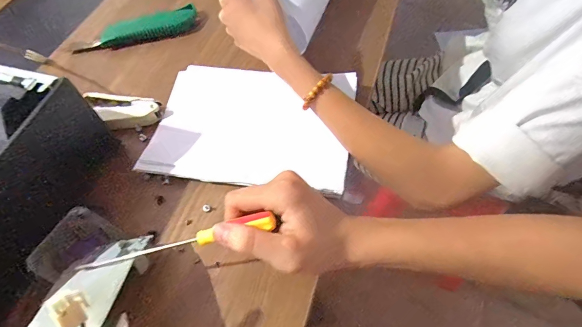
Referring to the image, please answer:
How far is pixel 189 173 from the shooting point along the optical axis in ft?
1.136

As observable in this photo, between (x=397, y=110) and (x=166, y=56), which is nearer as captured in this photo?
(x=166, y=56)

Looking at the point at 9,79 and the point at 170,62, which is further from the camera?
the point at 170,62

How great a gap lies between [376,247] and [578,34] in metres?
0.238

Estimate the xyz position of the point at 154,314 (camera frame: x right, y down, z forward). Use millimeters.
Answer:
(-121, 135, 304)

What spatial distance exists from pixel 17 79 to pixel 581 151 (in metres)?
0.487

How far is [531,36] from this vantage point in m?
0.443

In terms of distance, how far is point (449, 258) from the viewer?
0.263m

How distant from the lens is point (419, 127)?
0.645 meters

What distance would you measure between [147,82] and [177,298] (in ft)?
0.948

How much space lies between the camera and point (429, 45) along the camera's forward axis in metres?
1.095

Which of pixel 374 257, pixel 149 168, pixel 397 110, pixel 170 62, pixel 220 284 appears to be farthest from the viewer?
pixel 397 110

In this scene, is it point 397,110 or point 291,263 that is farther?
point 397,110

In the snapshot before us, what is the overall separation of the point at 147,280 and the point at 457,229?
10.62 inches

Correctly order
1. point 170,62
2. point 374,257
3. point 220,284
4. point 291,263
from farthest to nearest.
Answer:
point 170,62 → point 220,284 → point 374,257 → point 291,263

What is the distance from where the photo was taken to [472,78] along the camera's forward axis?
58.4 cm

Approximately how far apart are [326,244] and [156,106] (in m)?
0.253

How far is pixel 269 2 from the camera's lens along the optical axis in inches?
13.82

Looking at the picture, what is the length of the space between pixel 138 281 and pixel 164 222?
59 mm

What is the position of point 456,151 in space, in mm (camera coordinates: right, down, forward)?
(148, -11, 305)

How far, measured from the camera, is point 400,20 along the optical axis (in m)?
1.031

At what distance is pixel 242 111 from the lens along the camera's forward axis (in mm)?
375

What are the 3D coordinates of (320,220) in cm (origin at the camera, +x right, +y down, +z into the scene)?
(2.2, 4.3, 25.6)
